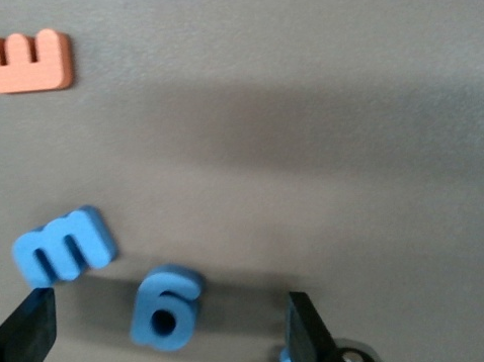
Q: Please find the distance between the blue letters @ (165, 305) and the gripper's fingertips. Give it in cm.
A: 1.8 cm
